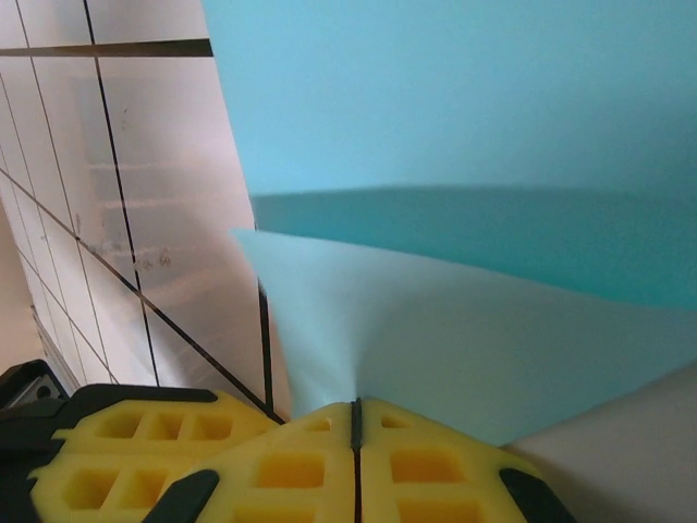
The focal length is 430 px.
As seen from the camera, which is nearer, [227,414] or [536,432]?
[536,432]

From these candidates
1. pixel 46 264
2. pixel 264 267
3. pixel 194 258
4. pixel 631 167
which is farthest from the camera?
pixel 46 264

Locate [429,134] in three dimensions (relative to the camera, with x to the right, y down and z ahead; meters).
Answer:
(0.012, -0.020, 0.064)

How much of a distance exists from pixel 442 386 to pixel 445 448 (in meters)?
0.011

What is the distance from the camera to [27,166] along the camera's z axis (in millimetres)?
309

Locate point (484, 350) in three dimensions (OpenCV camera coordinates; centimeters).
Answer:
(2.2, 1.3, 6.8)

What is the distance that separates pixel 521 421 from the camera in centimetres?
6.7

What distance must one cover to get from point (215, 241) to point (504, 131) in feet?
0.303

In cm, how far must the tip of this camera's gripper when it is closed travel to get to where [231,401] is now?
4.9

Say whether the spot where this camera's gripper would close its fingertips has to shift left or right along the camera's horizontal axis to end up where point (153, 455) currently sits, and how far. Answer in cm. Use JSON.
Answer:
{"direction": "left", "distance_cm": 4.9}

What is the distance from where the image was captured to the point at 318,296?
9.4 cm

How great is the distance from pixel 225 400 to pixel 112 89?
0.380 ft

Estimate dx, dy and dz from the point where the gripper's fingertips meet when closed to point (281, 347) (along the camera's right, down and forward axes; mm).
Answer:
(-20, -13, 21)

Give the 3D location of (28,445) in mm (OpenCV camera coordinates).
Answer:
(-77, 43, 103)

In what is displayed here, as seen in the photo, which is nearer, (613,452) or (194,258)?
(613,452)

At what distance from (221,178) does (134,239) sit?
0.087 meters

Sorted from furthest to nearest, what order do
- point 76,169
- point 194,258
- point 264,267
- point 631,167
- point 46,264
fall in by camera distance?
point 46,264, point 76,169, point 194,258, point 264,267, point 631,167

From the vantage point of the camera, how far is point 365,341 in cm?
8.7

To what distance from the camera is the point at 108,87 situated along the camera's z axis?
0.154 metres

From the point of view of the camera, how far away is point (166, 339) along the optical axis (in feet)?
0.611

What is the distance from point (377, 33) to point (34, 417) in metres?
0.124

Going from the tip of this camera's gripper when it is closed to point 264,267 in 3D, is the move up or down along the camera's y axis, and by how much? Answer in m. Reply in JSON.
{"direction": "up", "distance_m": 0.034}

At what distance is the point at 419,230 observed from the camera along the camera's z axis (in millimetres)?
71

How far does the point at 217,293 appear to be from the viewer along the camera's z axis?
13.5cm

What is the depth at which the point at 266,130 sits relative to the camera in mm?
92

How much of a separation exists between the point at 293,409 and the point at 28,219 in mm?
378
